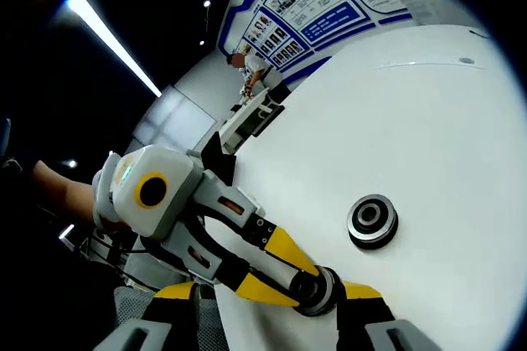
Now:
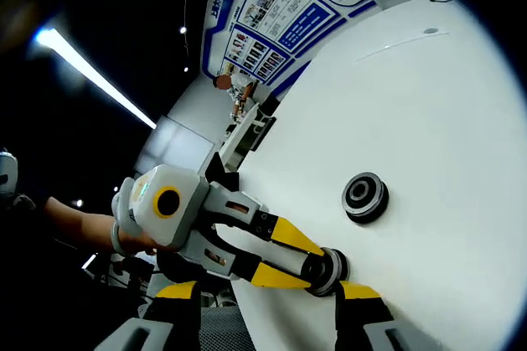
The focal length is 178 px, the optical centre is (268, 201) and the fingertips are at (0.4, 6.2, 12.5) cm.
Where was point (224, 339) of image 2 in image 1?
[199, 334]
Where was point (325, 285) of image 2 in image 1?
[316, 306]
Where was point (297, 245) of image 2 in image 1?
[291, 260]
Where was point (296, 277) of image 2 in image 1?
[284, 294]
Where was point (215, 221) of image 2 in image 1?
[205, 214]
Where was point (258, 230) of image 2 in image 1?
[251, 237]
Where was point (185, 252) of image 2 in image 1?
[167, 245]
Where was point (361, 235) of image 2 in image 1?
[361, 261]
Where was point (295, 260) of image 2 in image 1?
[285, 272]
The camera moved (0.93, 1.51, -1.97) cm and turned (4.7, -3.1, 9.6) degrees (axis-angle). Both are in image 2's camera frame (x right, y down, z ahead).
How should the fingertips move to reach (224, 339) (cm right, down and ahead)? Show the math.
In image 1: (199, 334)
Lens distortion: too large to triangulate
Depth ≈ 18.9 cm
Right of the camera ≈ -6.1 cm
Down from the camera ≈ 19.4 cm
Offset = (right, down, depth) - fingertips = (-6.1, 19.4, 18.9) - (0.4, 6.2, 12.5) = (-6.5, 13.2, 6.4) cm
If I closed now, would that point be between the fingertips? no
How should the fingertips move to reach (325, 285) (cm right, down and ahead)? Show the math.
In image 1: (316, 306)
Lens distortion: too large to triangulate
Depth ≈ 12.1 cm
Right of the camera ≈ 4.4 cm
Down from the camera ≈ 6.4 cm
Offset = (right, down, depth) - fingertips = (4.4, 6.4, 12.1) - (0.4, 6.2, 12.5) = (4.0, 0.2, -0.4) cm
If I closed now, would that point be between the fingertips? maybe
